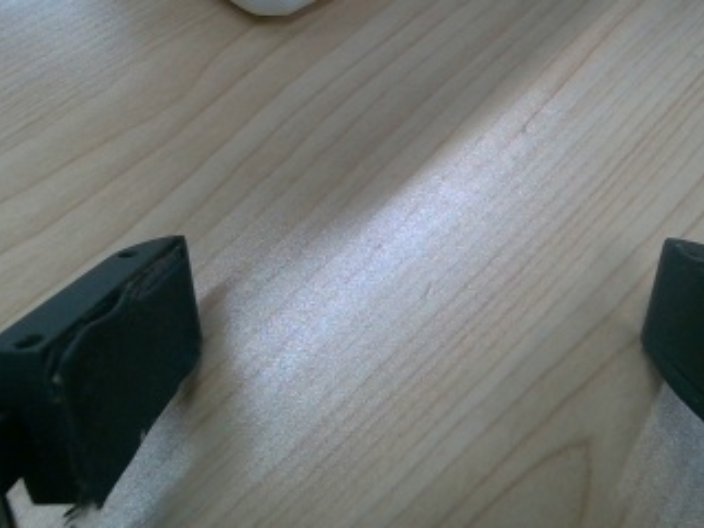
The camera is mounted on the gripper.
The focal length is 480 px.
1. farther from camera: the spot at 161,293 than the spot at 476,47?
nope
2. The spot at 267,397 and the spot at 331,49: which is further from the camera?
Of the spot at 267,397 and the spot at 331,49, the one with the larger depth is the spot at 331,49.
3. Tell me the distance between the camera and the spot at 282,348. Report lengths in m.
The camera sees the spot at 282,348 at a depth of 0.101m.
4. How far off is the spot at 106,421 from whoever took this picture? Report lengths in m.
The depth of the spot at 106,421 is 0.067m.
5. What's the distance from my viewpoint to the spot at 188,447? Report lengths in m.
Along the camera's viewing axis, the spot at 188,447 is 0.094m out.
